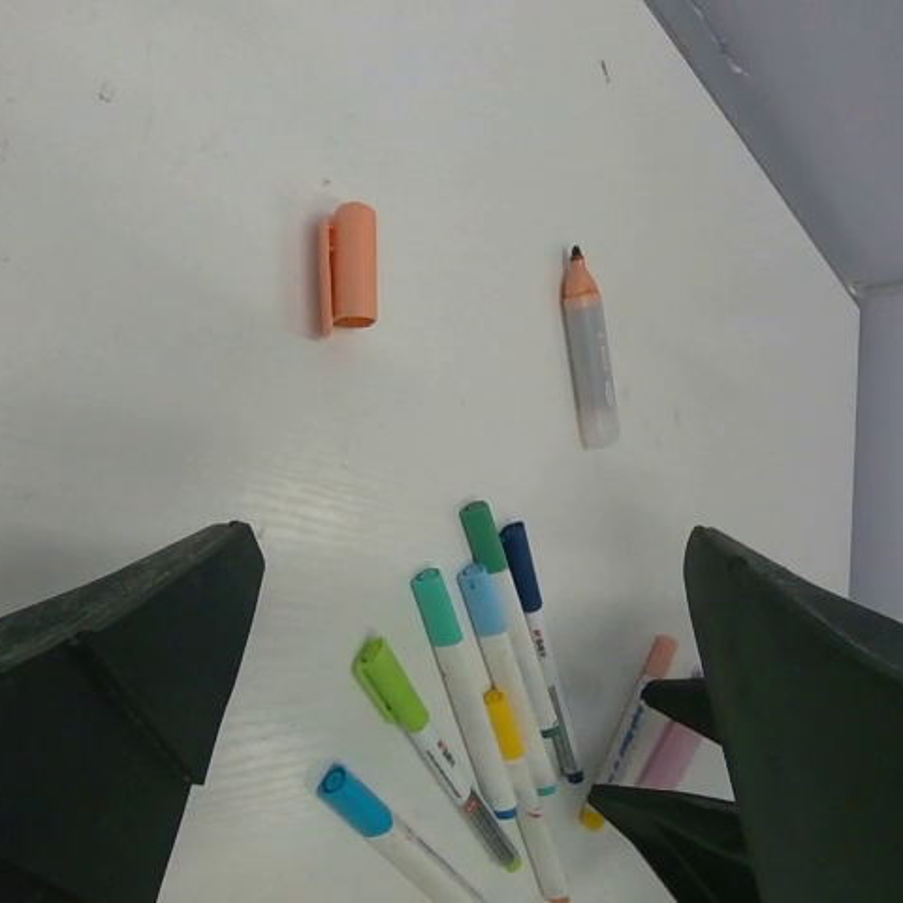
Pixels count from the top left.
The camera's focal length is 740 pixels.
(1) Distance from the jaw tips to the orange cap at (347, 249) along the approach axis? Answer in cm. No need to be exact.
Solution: 13 cm
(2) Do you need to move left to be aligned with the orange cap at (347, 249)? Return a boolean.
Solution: true
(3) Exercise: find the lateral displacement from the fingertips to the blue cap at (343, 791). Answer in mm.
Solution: left 46 mm
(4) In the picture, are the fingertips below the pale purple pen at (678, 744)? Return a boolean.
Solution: false
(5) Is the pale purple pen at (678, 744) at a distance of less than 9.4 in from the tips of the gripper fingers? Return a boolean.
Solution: false
